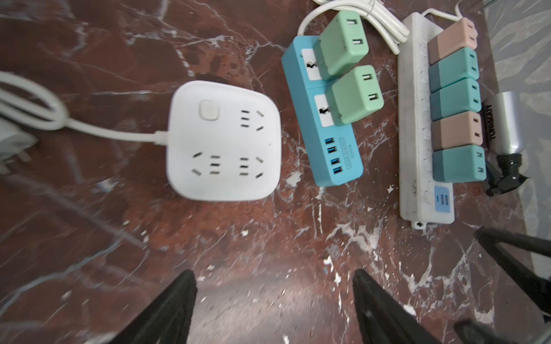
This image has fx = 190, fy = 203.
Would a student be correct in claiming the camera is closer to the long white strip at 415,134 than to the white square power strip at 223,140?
No
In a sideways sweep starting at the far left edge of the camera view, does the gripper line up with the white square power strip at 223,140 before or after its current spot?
Before
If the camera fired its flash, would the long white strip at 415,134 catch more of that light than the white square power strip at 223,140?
No
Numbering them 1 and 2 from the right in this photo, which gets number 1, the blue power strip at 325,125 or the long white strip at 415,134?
The long white strip
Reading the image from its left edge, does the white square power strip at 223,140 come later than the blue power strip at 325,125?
No
